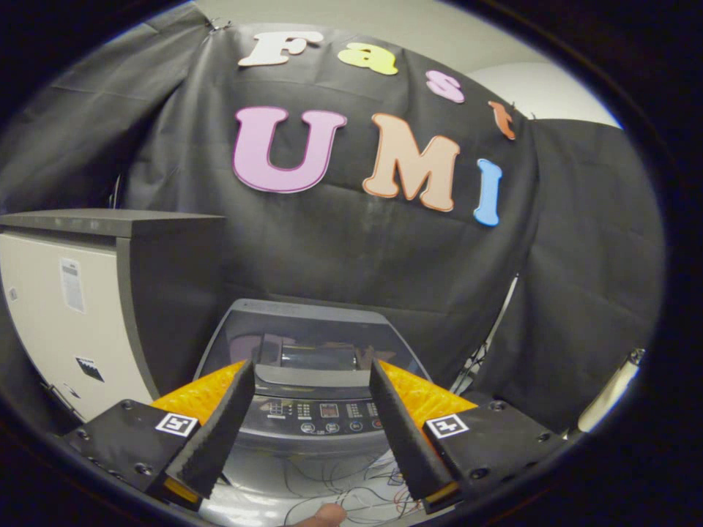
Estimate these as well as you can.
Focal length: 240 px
Of the two, the surface at (x=205, y=392) and the surface at (x=511, y=286), the one nearest the camera is the surface at (x=205, y=392).
The 3D distance between the surface at (x=205, y=392) and the surface at (x=137, y=193) comes to 48.9 centimeters.
The range from the camera to the surface at (x=334, y=181) is 38.8 centimeters.
